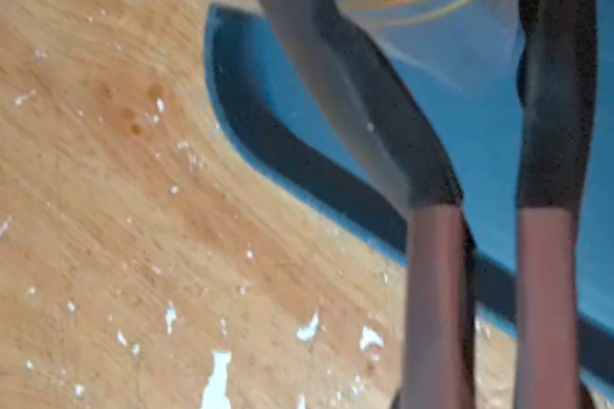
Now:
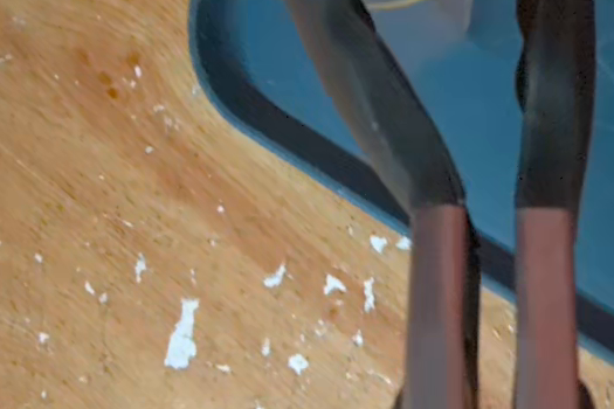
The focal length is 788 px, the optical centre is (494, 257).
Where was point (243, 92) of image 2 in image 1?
[265, 129]
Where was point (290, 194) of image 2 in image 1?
[321, 237]
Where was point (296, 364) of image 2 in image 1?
out of view
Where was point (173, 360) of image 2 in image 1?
out of view
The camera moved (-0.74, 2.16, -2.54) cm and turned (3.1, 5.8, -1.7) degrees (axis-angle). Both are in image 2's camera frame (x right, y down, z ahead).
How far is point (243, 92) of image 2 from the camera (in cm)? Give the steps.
In image 1: (265, 129)
Lens distortion: small, but non-square pixels can throw off triangulation
Depth by eye ~ 22.8 cm
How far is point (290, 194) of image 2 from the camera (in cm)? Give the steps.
In image 1: (321, 237)
Lens distortion: small
With the camera's turn undone = (321, 237) rotated by (-3.1, -5.8, 1.7) degrees = (235, 273)
Parallax in y = 273 - 194 = 79 px
Pixels from centre = 273 - 257 = 16 px
Depth = (focal length * move down - pixels from centre * move ahead) / parallax = (788 * 2.16 - 16 * (-2.54)) / 79 = (1702.08 - (-40.64)) / 79 = 1742.72 / 79 = 22.1 cm
